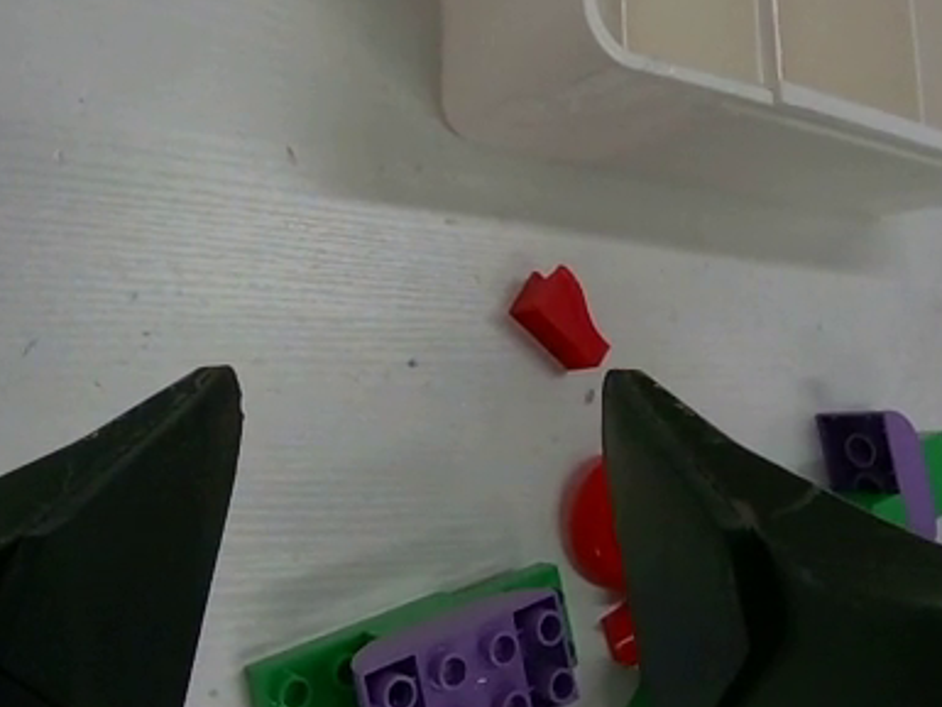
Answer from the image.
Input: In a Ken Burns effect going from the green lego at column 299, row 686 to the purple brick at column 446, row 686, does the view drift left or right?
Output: right
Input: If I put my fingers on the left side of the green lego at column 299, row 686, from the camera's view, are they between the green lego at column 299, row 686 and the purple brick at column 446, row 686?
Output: no
